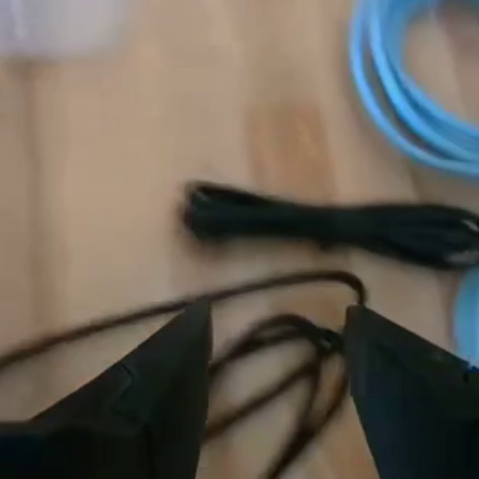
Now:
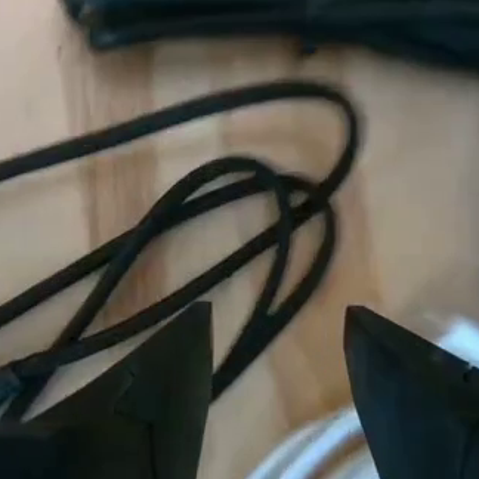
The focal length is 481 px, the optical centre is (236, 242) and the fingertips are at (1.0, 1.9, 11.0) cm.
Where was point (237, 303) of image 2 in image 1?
[279, 423]
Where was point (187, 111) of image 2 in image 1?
[251, 285]
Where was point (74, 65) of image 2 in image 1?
[179, 256]
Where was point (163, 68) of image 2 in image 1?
[236, 258]
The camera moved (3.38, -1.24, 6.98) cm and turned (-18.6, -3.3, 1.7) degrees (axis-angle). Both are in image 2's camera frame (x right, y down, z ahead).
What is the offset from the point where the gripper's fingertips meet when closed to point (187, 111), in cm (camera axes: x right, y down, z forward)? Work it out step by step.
In image 1: (251, 285)
Lens distortion: small
Without the rotation = (251, 285) rotated by (18.6, 3.3, -1.7) degrees = (279, 126)
Shift in x = 279 - 187 = 92 px
Pixels from centre = 279 - 236 = 43 px
Depth = (focal length * move right - pixels from centre * move ahead) / shift = (481 * 3.38 - 43 * 6.98) / 92 = (1625.78 - 300.14) / 92 = 1325.64 / 92 = 14.4 cm
Right of the camera = (x - centre x) * depth / focal length = (187 - 236) * 14.4 / 481 = -1.5 cm
Down from the camera = (y - centre y) * depth / focal length = (111 - 242) * 14.4 / 481 = -3.9 cm
Offset = (right, down, depth) - fingertips = (-1.5, -3.9, 14.4) - (1.0, 1.9, 11.0) = (-2.5, -5.8, 3.4) cm
If I closed now, would that point be between the fingertips? no
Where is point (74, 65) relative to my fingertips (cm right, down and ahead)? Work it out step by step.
In image 1: (179, 256)
Lens distortion: small
Without the rotation = (179, 256) rotated by (18.6, 3.3, -1.7) degrees = (203, 97)
Shift in x = 203 - 74 = 129 px
Pixels from centre = 203 - 236 = -33 px
Depth = (focal length * move right - pixels from centre * move ahead) / shift = (481 * 3.38 - (-33) * 6.98) / 129 = (1625.78 - (-230.34)) / 129 = 1856.12 / 129 = 14.4 cm
Right of the camera = (x - centre x) * depth / focal length = (74 - 236) * 14.4 / 481 = -4.8 cm
Down from the camera = (y - centre y) * depth / focal length = (65 - 242) * 14.4 / 481 = -5.3 cm
Offset = (right, down, depth) - fingertips = (-4.8, -5.3, 14.4) - (1.0, 1.9, 11.0) = (-5.8, -7.2, 3.4) cm
If I closed now, would that point be between the fingertips? no
